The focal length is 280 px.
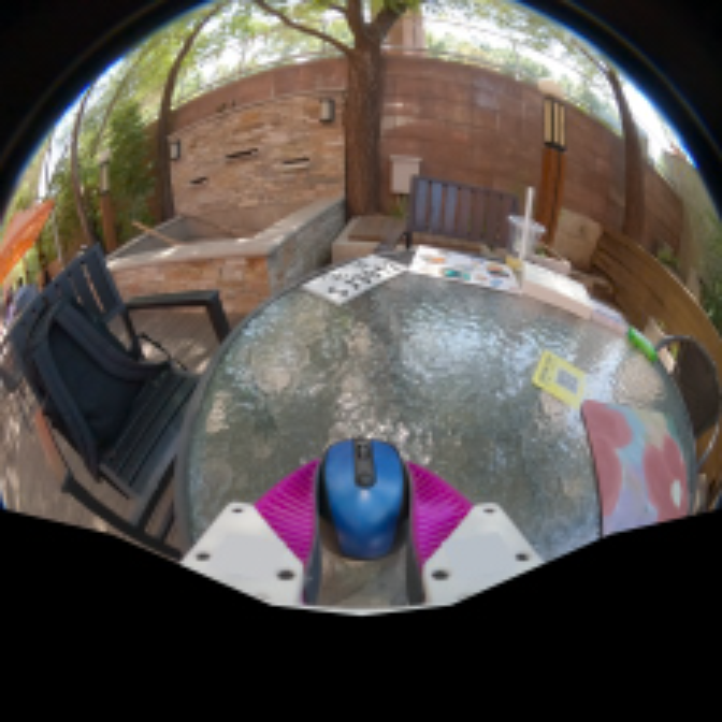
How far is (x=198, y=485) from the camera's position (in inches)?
7.27

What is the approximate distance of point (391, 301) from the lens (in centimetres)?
39.5

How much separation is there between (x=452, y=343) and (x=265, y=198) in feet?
11.201

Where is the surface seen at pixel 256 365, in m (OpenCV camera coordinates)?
(-0.115, 0.006, 0.294)

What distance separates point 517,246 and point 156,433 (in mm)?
949

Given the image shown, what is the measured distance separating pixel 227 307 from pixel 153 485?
1488 mm

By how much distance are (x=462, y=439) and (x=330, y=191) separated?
3.186 m

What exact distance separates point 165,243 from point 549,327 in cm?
413.9

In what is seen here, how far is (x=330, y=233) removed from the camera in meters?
2.437

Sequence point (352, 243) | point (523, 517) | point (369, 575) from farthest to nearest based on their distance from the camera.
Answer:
point (352, 243)
point (523, 517)
point (369, 575)

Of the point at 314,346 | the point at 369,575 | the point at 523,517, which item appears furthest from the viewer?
the point at 314,346

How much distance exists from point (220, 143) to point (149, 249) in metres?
1.628

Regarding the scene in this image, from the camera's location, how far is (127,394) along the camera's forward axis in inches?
23.00

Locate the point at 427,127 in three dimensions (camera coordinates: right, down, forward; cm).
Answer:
(71.9, -255.3, 221.2)

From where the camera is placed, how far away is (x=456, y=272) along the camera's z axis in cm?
48.1

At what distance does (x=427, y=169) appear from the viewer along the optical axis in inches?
101.00

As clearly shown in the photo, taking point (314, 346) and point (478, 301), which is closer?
point (314, 346)

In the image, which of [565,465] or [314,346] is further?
[314,346]

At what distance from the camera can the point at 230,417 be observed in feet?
0.787

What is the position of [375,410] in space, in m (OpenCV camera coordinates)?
(0.013, 0.046, 0.251)

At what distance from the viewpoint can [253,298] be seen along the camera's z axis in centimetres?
161.2

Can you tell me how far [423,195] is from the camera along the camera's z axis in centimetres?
101.1
